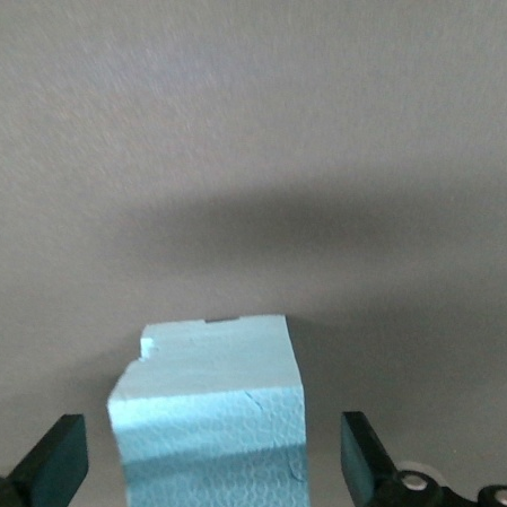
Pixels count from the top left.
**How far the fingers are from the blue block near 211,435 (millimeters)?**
Approx. 45 mm.

